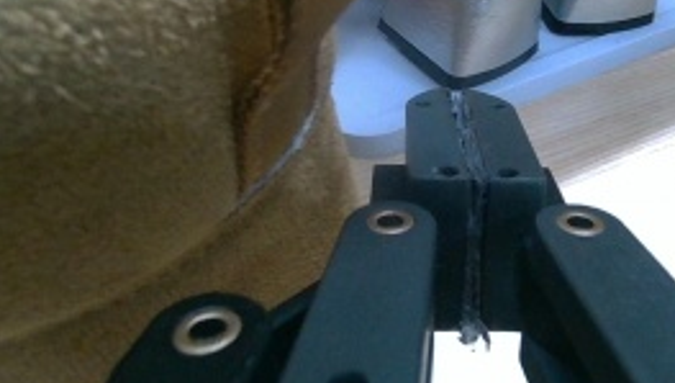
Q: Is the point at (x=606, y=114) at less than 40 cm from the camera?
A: Yes.
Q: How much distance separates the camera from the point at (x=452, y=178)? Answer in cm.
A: Somewhere near 8.3 cm.
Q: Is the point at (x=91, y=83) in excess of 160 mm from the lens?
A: No.
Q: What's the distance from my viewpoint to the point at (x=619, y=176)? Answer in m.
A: It's 0.194 m away.
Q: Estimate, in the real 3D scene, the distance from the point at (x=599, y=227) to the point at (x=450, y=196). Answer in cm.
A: Somewhere around 2.2 cm.
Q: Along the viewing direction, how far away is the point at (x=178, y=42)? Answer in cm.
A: Roughly 7.2 cm.
